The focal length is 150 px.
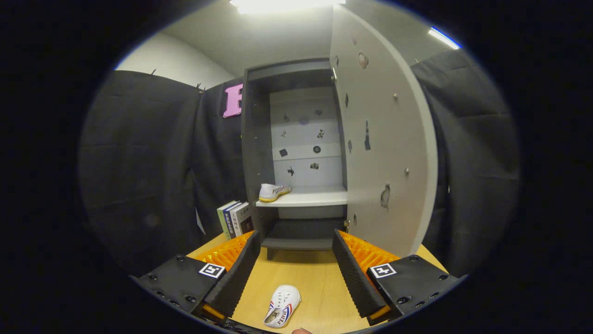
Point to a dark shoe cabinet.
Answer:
[252,153]

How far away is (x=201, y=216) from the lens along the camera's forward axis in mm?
713

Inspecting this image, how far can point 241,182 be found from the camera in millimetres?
685

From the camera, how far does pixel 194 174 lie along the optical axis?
2.328 feet

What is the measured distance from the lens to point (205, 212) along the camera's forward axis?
706mm

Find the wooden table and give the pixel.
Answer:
(319, 278)

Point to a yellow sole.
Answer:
(268, 200)

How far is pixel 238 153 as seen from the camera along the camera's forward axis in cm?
67.3

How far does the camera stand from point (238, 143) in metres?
0.670
